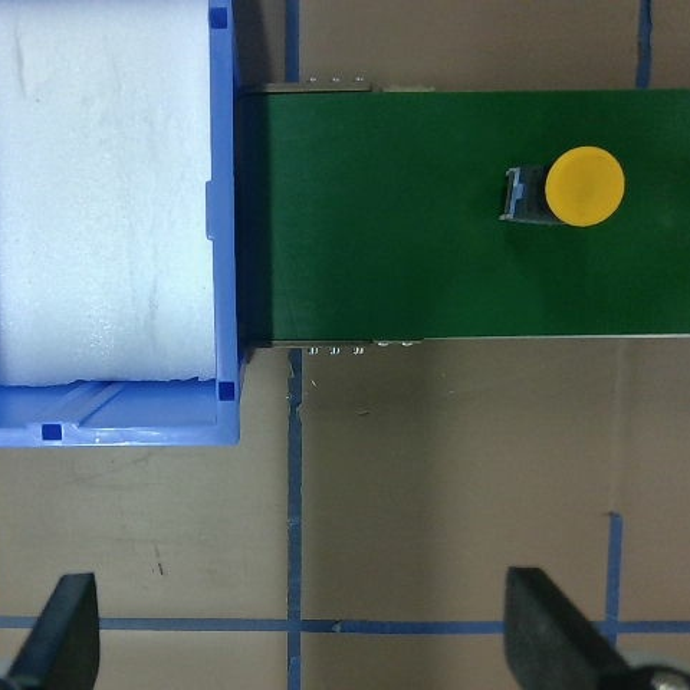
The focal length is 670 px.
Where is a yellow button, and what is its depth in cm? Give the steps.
Location: (587, 176)
Edges: (585, 147), (585, 226)
Span in pixels = 226 - 147 = 79 px
True span ≈ 3.9 cm
Distance from the camera = focal length · true span / span in pixels = 670 · 3.9 / 79 = 33.1 cm
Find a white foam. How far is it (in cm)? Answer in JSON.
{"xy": [88, 92], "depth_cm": 45.2}
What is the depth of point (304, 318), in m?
0.43
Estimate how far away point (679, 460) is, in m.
0.50
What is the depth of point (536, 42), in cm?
46.7
